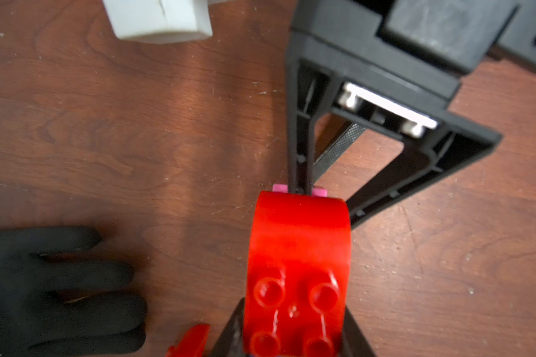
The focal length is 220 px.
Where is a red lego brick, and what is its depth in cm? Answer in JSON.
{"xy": [300, 245], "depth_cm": 6.9}
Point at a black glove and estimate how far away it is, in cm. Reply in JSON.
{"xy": [33, 328], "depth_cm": 14.9}
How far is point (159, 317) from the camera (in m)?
0.18
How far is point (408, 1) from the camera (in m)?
0.06
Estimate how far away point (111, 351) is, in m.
0.16
